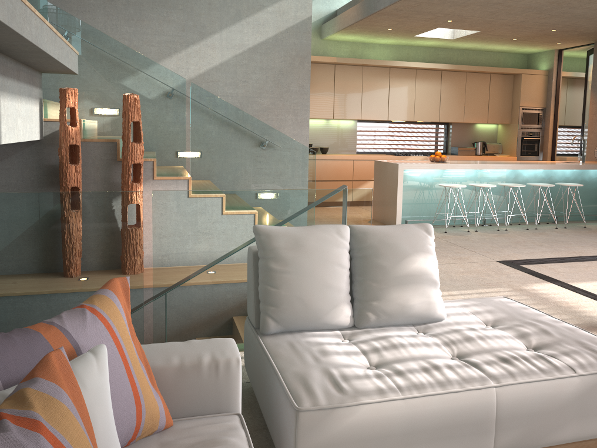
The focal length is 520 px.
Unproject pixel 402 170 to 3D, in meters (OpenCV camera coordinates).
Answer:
(1.43, -0.74, 7.07)

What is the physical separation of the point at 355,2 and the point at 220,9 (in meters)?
3.10

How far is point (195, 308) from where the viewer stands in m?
3.07

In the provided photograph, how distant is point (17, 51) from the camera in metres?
3.10

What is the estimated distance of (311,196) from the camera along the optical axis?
3.14 meters

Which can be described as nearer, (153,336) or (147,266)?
(153,336)

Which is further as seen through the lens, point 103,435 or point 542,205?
point 542,205

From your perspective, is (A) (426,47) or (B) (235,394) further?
(A) (426,47)

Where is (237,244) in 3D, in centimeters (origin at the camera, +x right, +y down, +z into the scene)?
(-36, 12, 307)

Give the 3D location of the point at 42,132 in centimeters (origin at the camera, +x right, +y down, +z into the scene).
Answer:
(-222, -79, 444)

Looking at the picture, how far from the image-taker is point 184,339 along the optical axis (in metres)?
3.09

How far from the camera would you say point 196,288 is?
305 cm

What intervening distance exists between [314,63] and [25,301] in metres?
6.97

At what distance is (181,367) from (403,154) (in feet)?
27.2

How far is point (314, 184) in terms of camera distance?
536cm

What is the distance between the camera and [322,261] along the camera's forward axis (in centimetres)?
247

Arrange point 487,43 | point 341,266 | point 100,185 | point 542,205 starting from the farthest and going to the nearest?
point 487,43
point 542,205
point 100,185
point 341,266

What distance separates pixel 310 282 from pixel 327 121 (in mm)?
7311

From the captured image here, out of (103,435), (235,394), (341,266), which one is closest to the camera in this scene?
(103,435)

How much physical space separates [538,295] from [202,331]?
2883 mm

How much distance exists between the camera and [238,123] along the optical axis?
5039 mm

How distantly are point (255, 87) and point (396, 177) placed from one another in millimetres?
2289

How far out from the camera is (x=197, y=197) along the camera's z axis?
2.96m
